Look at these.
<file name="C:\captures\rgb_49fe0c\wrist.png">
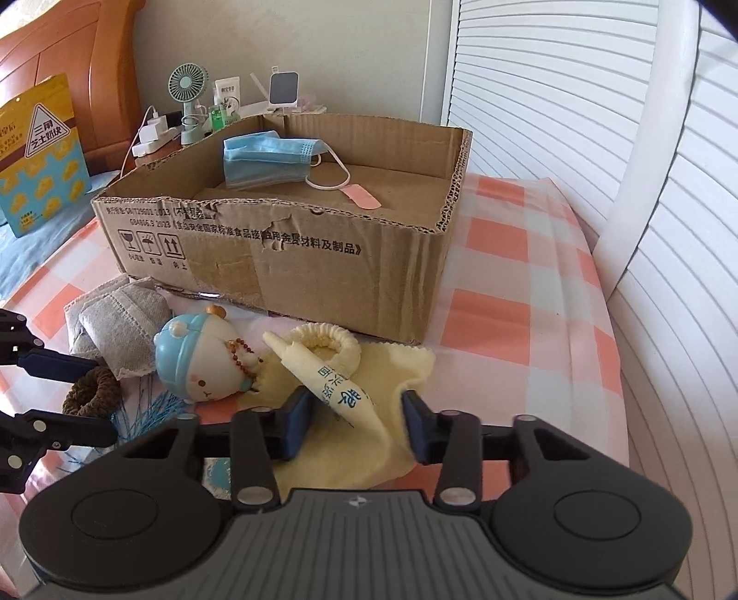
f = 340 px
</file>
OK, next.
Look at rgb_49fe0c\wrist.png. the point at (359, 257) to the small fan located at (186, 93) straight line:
80.5 cm
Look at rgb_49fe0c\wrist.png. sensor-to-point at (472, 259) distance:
25.7 cm
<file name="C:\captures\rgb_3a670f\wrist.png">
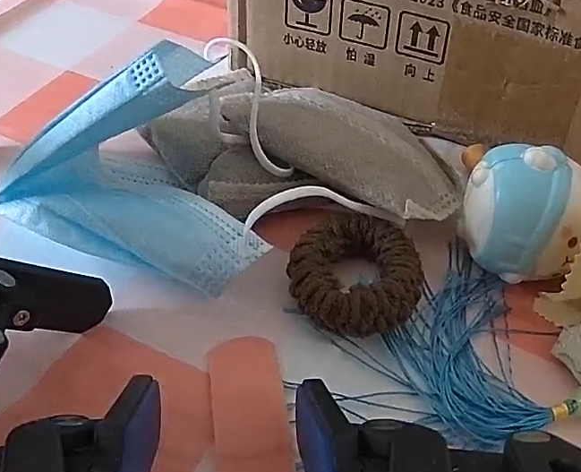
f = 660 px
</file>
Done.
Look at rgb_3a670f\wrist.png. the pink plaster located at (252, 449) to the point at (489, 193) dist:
10.7 cm
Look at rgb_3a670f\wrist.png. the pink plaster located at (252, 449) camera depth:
16.9 cm
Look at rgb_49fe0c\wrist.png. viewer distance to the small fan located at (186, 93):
62.5 cm
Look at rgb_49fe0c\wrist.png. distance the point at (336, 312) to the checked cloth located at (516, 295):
13.2 cm
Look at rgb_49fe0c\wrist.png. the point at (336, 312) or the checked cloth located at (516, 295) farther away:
the checked cloth located at (516, 295)
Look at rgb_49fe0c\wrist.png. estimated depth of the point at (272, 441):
9.0 cm
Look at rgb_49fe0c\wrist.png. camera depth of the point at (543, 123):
40.4 cm
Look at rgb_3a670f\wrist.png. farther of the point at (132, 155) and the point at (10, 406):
the point at (132, 155)
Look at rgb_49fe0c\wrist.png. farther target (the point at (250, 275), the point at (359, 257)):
the point at (250, 275)
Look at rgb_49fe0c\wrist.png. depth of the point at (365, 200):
28.8 cm
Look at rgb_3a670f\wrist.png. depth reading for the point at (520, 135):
26.2 cm
